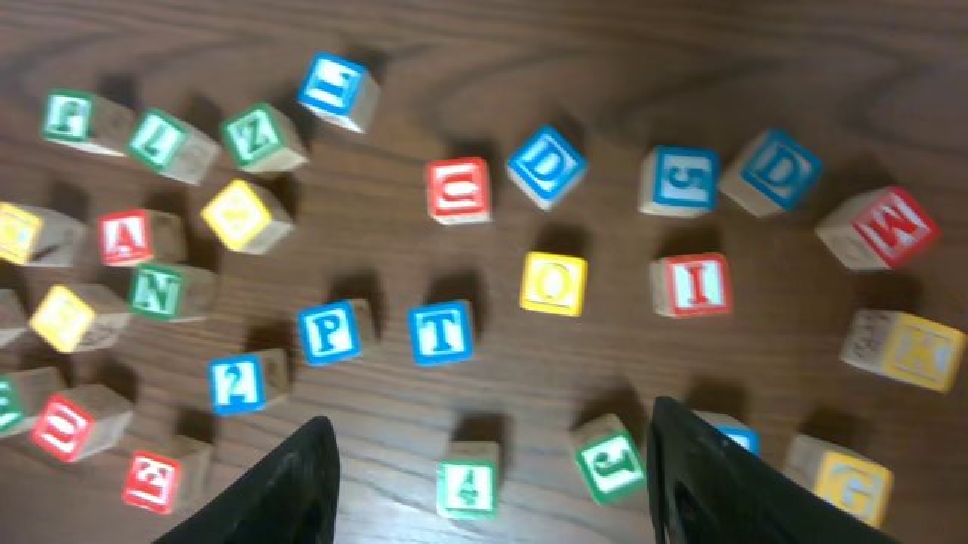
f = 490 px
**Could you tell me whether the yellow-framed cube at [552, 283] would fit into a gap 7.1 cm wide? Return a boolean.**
true

